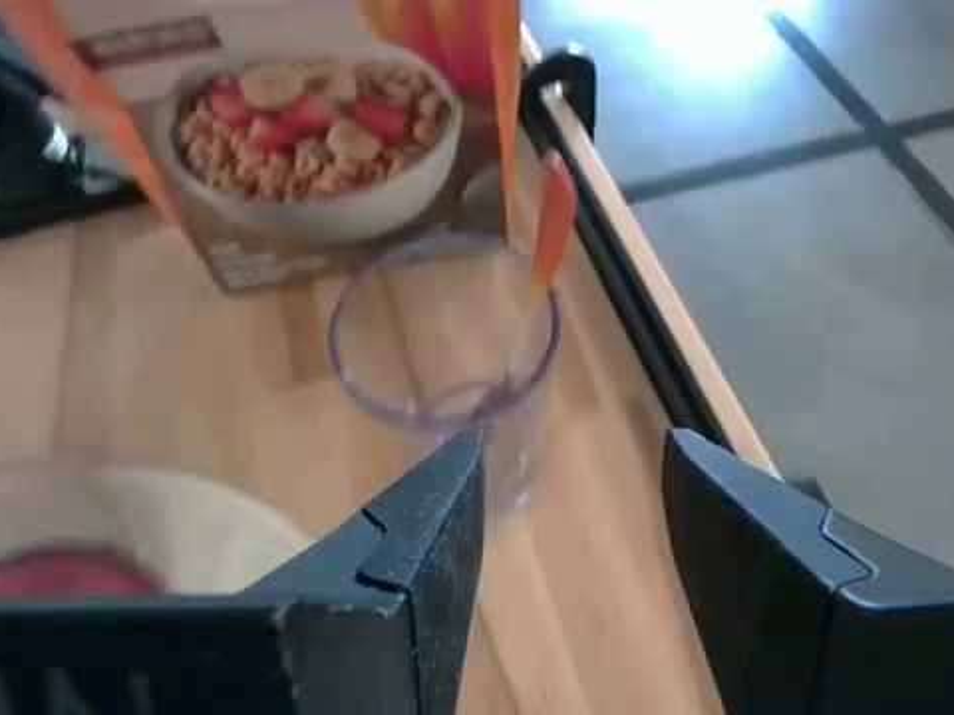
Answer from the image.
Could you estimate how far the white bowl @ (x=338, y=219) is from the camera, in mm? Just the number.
395
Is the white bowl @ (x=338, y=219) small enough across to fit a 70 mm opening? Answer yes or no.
No
